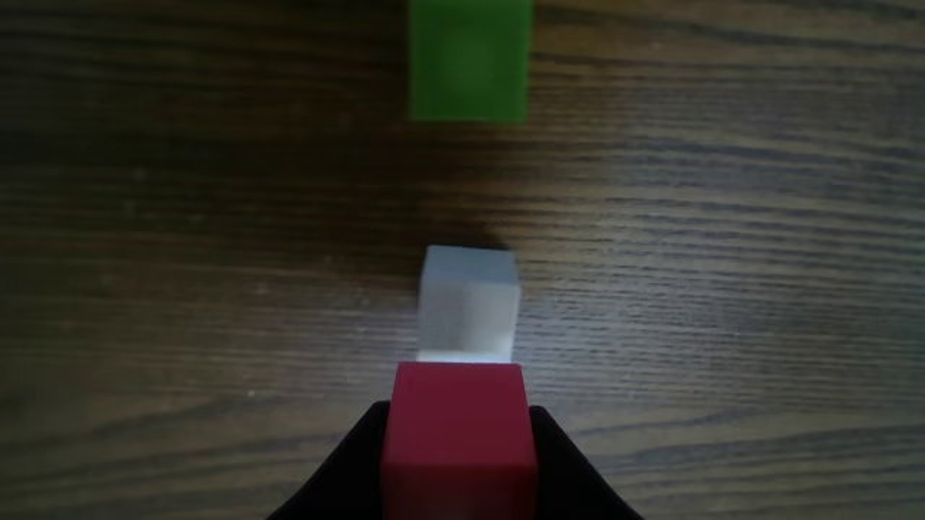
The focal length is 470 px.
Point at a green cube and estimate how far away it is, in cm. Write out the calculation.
Position in the image: (466, 59)
Edge pixels: (409, 61), (528, 61)
Span in the image = 528 - 409 = 119 px
Real span ≈ 2.6 cm
Depth = focal length * real span / span in the image = 470 * 2.6 / 119 = 10.3 cm
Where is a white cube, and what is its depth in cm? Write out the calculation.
Position in the image: (470, 295)
Edge pixels: (418, 302), (519, 307)
Span in the image = sqrt((519 - 418)^2 + (307 - 302)^2) = 101 px
Real span ≈ 2.6 cm
Depth = focal length * real span / span in the image = 470 * 2.6 / 101 = 12.1 cm
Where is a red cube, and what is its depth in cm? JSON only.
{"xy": [458, 448], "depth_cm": 7.7}
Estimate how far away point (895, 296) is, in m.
0.147
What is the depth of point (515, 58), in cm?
10.4
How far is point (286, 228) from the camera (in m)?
0.142
